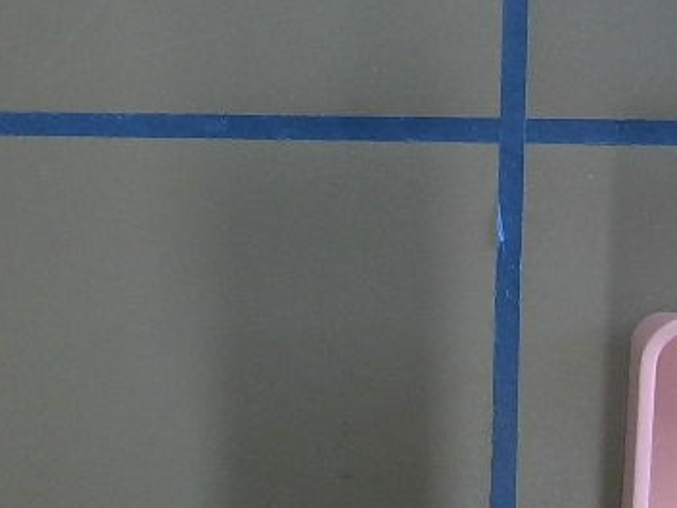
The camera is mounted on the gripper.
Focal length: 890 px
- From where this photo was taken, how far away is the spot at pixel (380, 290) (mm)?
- About 360 mm from the camera.
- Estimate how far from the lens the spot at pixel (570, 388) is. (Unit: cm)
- Roughly 35 cm from the viewpoint.
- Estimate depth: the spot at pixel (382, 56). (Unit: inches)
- Roughly 14 in from the viewpoint.
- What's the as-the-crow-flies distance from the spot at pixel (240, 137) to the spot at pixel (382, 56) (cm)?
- Around 7 cm, point to point.
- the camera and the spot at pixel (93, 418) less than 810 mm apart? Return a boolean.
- true
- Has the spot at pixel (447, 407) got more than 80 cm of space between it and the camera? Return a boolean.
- false
